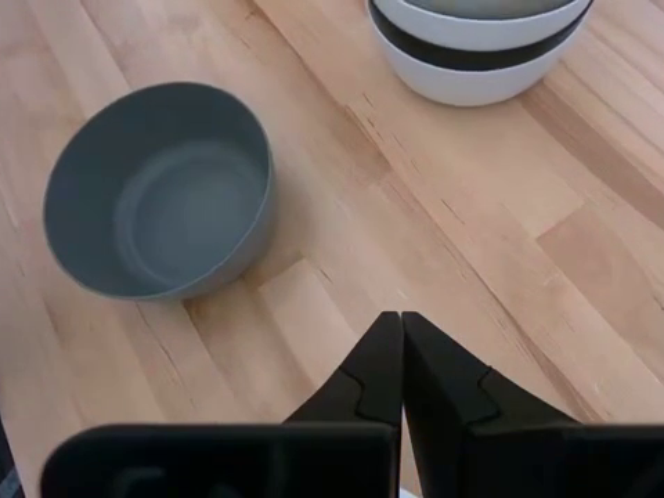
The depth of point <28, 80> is 0.45 m.
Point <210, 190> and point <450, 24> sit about 0.21 m from each other.
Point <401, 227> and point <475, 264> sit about 0.06 m from each other.
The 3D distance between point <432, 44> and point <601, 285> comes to 0.19 m.
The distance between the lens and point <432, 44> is 0.28 m.
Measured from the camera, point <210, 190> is 0.36 m away.
